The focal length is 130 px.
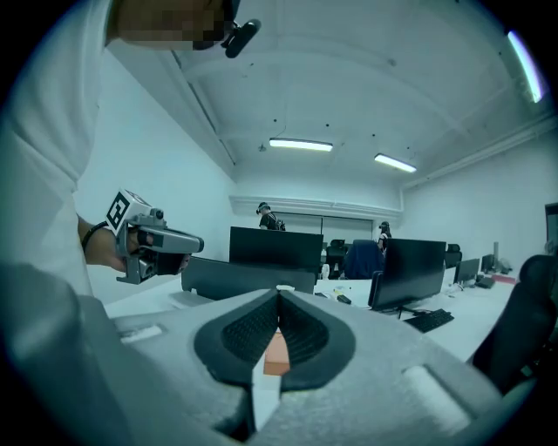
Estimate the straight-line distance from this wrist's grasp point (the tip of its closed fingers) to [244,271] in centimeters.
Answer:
66.1

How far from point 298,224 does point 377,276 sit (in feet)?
11.306

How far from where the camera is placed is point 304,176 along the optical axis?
3766 mm

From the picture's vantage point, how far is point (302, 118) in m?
2.302

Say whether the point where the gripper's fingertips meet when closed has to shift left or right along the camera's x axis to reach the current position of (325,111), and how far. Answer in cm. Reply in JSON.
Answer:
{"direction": "right", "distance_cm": 90.8}

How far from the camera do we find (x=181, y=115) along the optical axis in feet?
4.941

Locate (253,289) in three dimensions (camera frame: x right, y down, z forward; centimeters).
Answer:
(-15.1, 38.5, 68.6)

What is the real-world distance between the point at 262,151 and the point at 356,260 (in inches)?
108.89

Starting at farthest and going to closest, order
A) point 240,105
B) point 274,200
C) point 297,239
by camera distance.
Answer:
point 274,200, point 240,105, point 297,239

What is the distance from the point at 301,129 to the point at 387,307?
10.865 ft

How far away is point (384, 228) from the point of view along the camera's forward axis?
248.8 centimetres

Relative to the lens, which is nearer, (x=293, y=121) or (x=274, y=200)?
(x=293, y=121)

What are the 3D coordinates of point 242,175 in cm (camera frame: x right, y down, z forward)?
(-113.2, -140.2, 379.6)

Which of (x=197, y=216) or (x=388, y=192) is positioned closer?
(x=197, y=216)

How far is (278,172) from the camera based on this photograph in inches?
149.30

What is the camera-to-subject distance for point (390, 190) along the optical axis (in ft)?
12.005

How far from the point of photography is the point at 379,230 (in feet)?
12.638

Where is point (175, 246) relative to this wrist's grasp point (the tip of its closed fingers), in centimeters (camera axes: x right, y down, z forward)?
(-15.5, -1.5, 6.4)

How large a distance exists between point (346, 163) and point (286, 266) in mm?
3867

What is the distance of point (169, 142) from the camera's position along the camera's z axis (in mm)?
1263

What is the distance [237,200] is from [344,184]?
10.636 feet

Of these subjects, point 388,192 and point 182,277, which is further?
point 388,192

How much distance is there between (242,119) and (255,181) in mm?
1726

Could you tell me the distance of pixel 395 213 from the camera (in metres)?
3.513

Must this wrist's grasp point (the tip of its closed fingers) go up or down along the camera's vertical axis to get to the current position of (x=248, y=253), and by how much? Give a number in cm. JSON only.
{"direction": "down", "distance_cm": 16.0}

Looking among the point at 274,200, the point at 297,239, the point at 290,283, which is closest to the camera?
the point at 290,283

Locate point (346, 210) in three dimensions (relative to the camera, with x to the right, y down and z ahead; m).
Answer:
(2.013, -0.339, 3.725)
